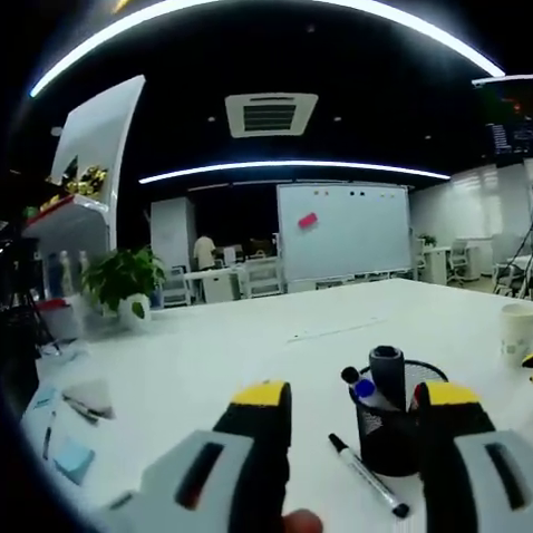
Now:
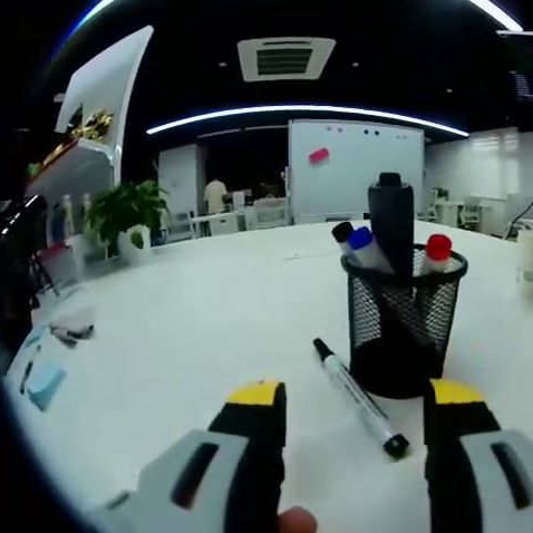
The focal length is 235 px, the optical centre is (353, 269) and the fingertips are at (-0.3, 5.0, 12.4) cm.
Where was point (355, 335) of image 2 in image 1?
[363, 426]
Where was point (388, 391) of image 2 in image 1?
[393, 471]
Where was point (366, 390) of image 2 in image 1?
[375, 473]
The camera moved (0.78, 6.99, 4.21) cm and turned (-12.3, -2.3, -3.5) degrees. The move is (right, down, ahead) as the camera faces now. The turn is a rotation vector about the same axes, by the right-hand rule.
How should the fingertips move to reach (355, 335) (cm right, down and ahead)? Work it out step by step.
Match in image 1: (363, 426)
Lens distortion: too large to triangulate
Depth by eye: about 16.2 cm
Right of the camera = (x - centre x) * depth / focal length = (355 - 353) * 16.2 / 235 = 0.1 cm
Down from the camera = (y - centre y) * depth / focal length = (335 - 269) * 16.2 / 235 = 4.5 cm
Offset = (right, down, depth) - fingertips = (0.1, 4.5, 16.2) - (-0.3, 5.0, 12.4) = (0.4, -0.5, 3.8) cm
Would closing now pinch that exact spot? no
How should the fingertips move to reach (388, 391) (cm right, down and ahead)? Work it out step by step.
Match in image 1: (393, 471)
Lens distortion: too large to triangulate
Depth by eye: about 15.4 cm
Right of the camera: about 2.6 cm
Down from the camera: about 8.9 cm
Offset = (right, down, depth) - fingertips = (2.6, 8.9, 15.4) - (-0.3, 5.0, 12.4) = (2.9, 3.9, 3.0) cm
Would closing now pinch that exact spot? no
